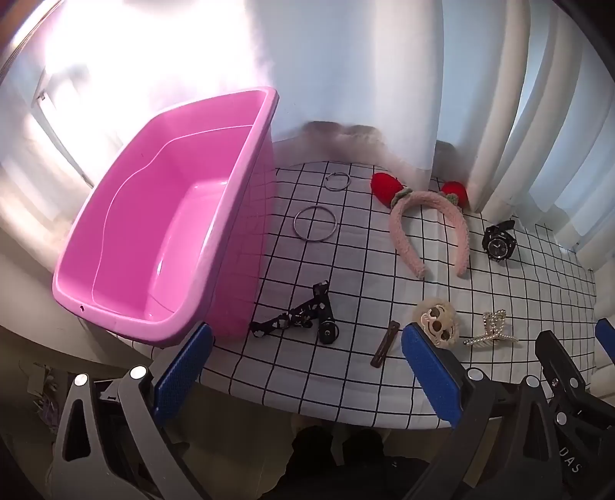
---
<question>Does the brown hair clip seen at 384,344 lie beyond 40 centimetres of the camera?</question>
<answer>No.</answer>
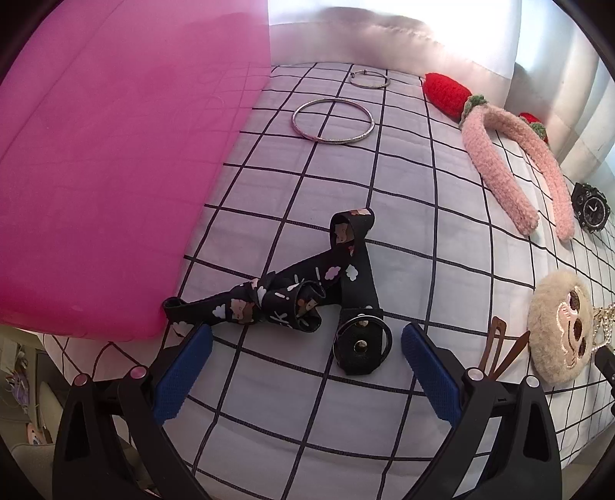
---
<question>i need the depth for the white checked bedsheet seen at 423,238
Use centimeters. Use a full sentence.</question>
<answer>The distance between the lens and the white checked bedsheet seen at 423,238 is 13.3 centimetres.</answer>
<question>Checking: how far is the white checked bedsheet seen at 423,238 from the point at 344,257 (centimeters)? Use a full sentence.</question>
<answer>The real-world distance between the white checked bedsheet seen at 423,238 and the point at 344,257 is approximately 5.7 centimetres.</answer>
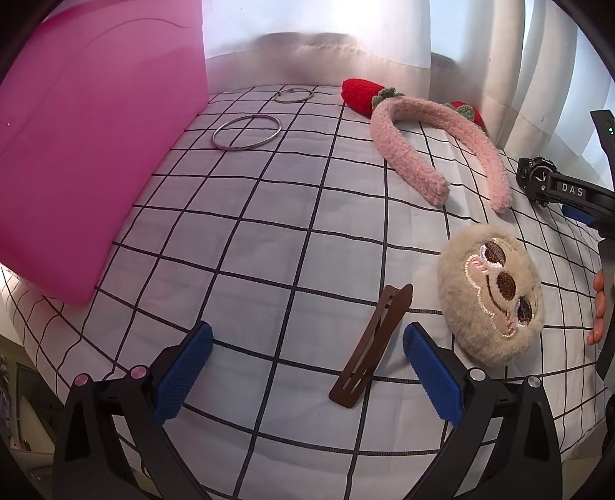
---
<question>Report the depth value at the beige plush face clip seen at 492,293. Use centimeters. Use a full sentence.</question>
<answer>The image puts the beige plush face clip seen at 492,293 at a depth of 8.1 centimetres.</answer>
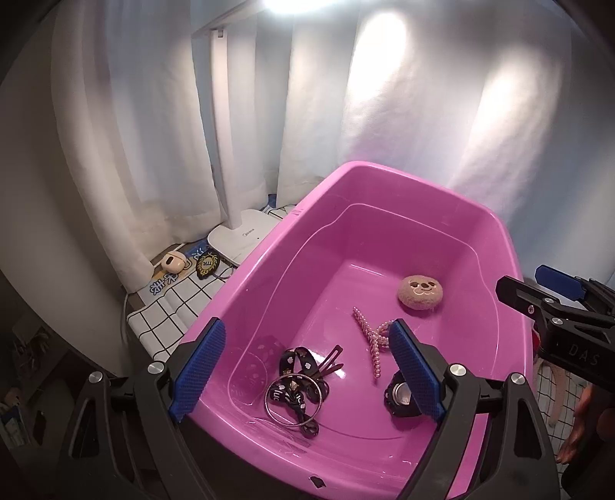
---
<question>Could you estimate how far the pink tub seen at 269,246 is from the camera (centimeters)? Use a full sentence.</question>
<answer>Along the camera's viewing axis, the pink tub seen at 269,246 is 20.5 centimetres out.</answer>
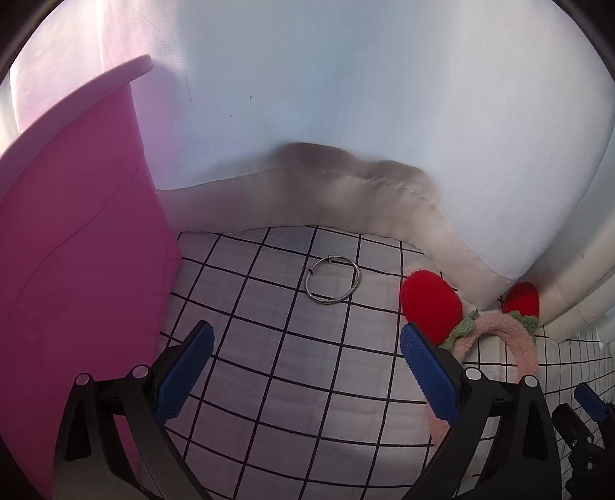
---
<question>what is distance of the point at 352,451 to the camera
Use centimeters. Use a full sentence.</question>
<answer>The estimated depth of the point at 352,451 from the camera is 12.9 centimetres.</answer>
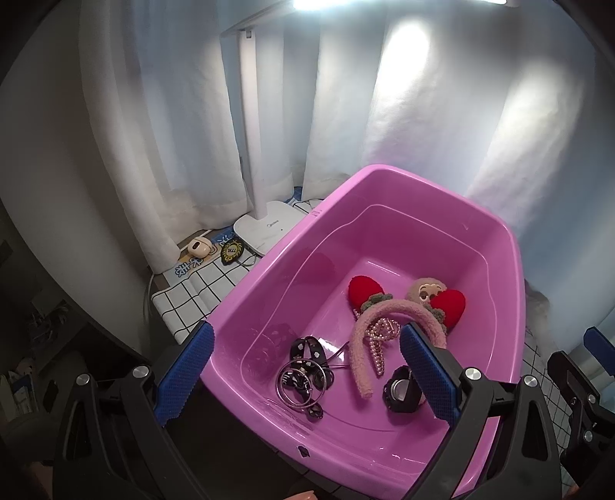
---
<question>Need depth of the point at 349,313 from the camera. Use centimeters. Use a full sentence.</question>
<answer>The distance between the lens and the point at 349,313 is 37.0 centimetres.</answer>
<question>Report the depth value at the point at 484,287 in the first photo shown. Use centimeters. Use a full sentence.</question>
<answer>The z-distance from the camera to the point at 484,287 in the first photo shown is 31.0 centimetres.</answer>
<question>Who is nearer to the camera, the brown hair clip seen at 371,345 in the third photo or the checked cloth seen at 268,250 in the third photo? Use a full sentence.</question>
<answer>Looking at the brown hair clip seen at 371,345 in the third photo and the checked cloth seen at 268,250 in the third photo, what sits nearer the lens is the brown hair clip.</answer>
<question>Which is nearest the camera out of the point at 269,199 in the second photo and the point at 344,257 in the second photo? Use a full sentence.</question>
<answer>Comparing the point at 269,199 in the second photo and the point at 344,257 in the second photo, the smaller distance from the camera belongs to the point at 344,257 in the second photo.</answer>
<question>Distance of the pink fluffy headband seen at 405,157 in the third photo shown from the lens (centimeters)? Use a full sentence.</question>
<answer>The pink fluffy headband seen at 405,157 in the third photo shown appears at a camera distance of 15.5 centimetres.</answer>
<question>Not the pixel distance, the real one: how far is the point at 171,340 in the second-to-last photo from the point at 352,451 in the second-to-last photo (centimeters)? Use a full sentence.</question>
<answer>A string stretched from the point at 171,340 in the second-to-last photo to the point at 352,451 in the second-to-last photo would measure 17.1 centimetres.</answer>
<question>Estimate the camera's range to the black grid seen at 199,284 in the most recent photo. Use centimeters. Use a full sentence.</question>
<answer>The black grid seen at 199,284 in the most recent photo appears at a camera distance of 40.4 centimetres.</answer>
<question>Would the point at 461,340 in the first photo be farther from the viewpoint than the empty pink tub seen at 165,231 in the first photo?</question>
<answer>No.</answer>
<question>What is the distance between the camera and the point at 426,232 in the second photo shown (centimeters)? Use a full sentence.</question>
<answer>The range from the camera to the point at 426,232 in the second photo shown is 13.4 centimetres.</answer>
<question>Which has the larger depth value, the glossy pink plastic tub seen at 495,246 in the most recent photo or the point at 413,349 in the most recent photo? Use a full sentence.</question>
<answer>Comparing the glossy pink plastic tub seen at 495,246 in the most recent photo with the point at 413,349 in the most recent photo, the object at greater depth is the glossy pink plastic tub seen at 495,246 in the most recent photo.</answer>
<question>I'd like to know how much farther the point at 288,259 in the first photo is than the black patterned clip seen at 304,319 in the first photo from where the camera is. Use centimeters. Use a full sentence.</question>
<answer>Along the optical axis, the point at 288,259 in the first photo is offset behind the black patterned clip seen at 304,319 in the first photo by 6.6 centimetres.</answer>
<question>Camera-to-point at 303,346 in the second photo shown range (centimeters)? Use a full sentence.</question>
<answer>The point at 303,346 in the second photo shown appears at a camera distance of 11.3 centimetres.</answer>
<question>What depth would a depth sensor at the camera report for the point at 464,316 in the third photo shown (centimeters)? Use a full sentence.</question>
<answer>The point at 464,316 in the third photo shown appears at a camera distance of 8.7 centimetres.</answer>
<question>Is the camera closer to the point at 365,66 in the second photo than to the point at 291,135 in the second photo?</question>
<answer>No.</answer>
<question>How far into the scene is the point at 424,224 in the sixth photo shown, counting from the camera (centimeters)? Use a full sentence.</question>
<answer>The point at 424,224 in the sixth photo shown has a depth from the camera of 33.4 centimetres.</answer>
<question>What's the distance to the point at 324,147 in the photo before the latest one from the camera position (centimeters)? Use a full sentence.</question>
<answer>The point at 324,147 in the photo before the latest one appears at a camera distance of 18.9 centimetres.</answer>
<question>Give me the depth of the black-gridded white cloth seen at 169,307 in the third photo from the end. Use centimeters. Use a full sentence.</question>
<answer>The depth at the black-gridded white cloth seen at 169,307 in the third photo from the end is 34.6 centimetres.</answer>
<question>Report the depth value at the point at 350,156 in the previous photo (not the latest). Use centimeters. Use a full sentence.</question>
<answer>Relative to the camera, the point at 350,156 in the previous photo (not the latest) sits at a depth of 19.0 centimetres.</answer>
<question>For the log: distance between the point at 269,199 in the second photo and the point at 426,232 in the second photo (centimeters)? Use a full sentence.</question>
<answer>The point at 269,199 in the second photo and the point at 426,232 in the second photo sit about 10.2 centimetres from each other.</answer>
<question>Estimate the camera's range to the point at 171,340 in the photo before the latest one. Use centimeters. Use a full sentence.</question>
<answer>Along the camera's viewing axis, the point at 171,340 in the photo before the latest one is 16.9 centimetres out.</answer>
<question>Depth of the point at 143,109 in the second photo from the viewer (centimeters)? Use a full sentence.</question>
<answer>The camera is separated from the point at 143,109 in the second photo by 6.7 centimetres.</answer>
